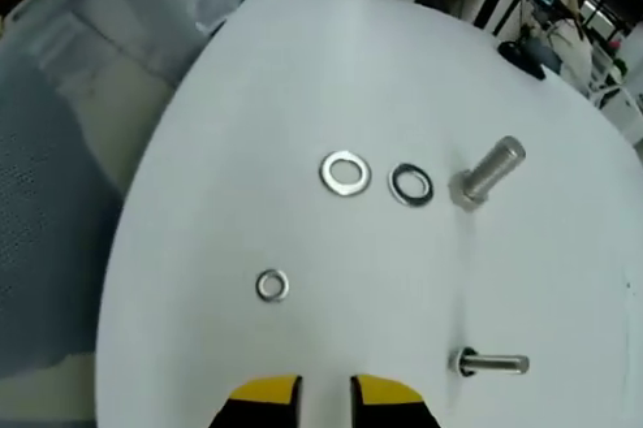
Which way along the image's horizontal axis does the small washer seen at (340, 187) need to go to meet the large bolt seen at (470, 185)? Reply with left or right. Answer: Right
Is the small washer too wide for fingers limited to a 20 millimetres opening? (yes/no) Answer: Yes
